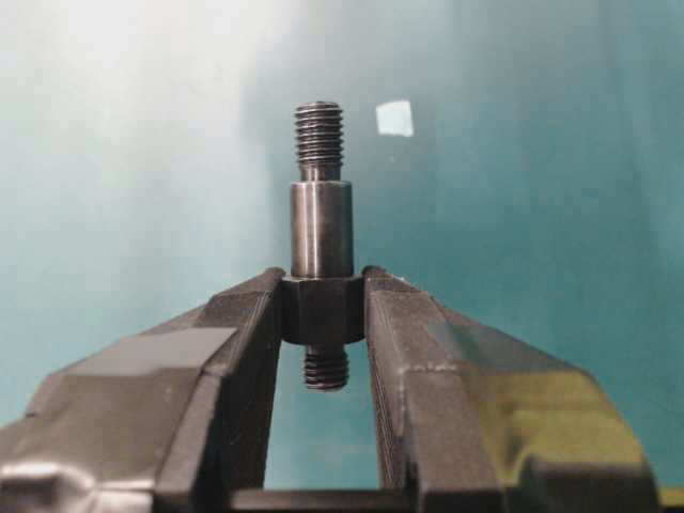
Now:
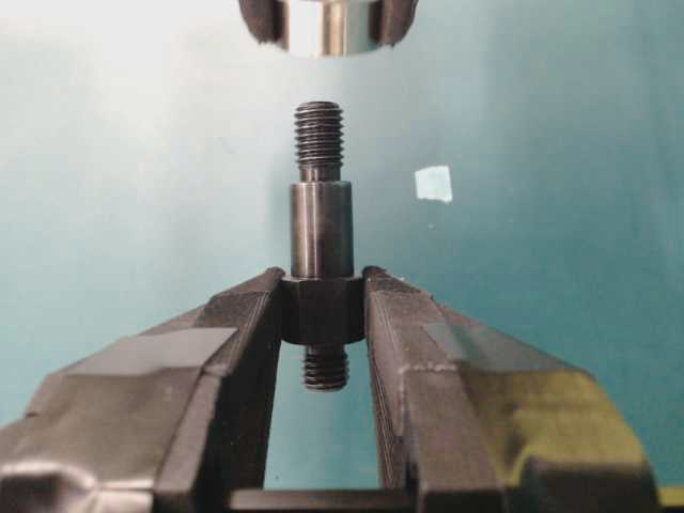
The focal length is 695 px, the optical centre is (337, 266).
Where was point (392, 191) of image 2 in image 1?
[355, 127]
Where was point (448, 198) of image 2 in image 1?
[408, 132]
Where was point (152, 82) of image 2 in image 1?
[115, 26]
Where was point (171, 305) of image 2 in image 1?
[140, 243]
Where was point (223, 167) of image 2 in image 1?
[188, 107]
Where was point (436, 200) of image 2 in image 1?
[397, 134]
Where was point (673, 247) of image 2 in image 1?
[628, 173]
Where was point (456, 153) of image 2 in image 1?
[417, 88]
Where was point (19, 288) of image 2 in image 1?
out of view
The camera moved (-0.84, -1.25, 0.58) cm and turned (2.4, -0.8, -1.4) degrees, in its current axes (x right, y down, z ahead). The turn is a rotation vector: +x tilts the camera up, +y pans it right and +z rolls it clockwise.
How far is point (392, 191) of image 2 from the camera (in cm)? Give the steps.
Same point in image 1: (355, 127)
Lens distortion: small
With the camera's turn undone = (355, 127) rotated by (-2.4, 0.8, 1.4) degrees = (368, 158)
Parallax in y = 158 - 191 = -33 px
Pixels from centre = 158 - 266 = -108 px
Depth = (focal length · move down - pixels from centre · move ahead) / parallax = (695 · (-1.25) - (-108) · 0.58) / (-33) = (-868.75 - (-62.64)) / (-33) = -806.11 / (-33) = 24.4 cm
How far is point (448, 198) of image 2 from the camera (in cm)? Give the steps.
Same point in image 1: (408, 132)
Lens distortion: small
With the camera's turn undone = (408, 132) rotated by (-2.4, 0.8, 1.4) degrees = (420, 164)
Parallax in y = 164 - 198 = -34 px
Pixels from centre = 164 - 266 = -102 px
Depth = (focal length · move down - pixels from centre · move ahead) / parallax = (695 · (-1.25) - (-102) · 0.58) / (-34) = (-868.75 - (-59.16)) / (-34) = -809.59 / (-34) = 23.8 cm
